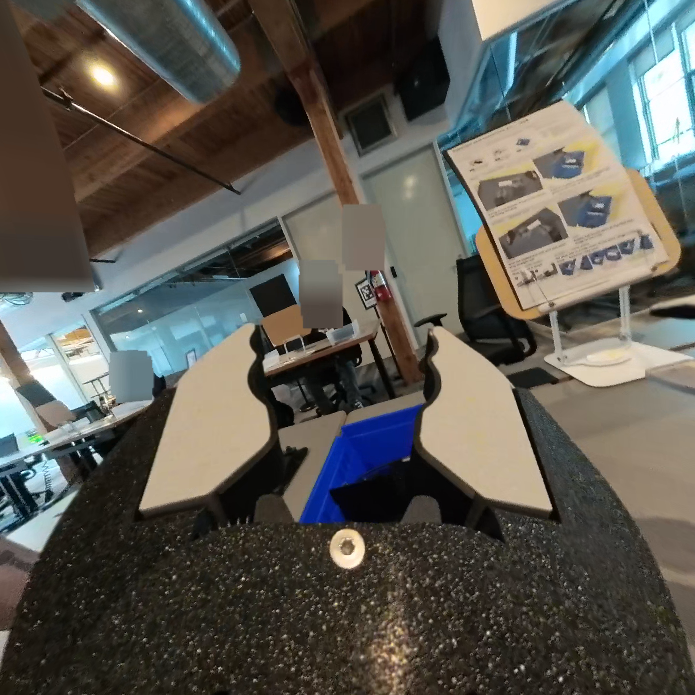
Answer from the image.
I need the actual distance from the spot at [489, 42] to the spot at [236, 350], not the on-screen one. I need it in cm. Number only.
331
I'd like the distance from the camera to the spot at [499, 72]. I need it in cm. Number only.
298
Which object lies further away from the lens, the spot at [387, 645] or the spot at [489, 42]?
spot at [489, 42]
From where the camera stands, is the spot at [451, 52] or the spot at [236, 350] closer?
spot at [236, 350]
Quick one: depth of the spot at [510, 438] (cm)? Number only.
7
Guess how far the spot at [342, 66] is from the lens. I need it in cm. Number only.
330
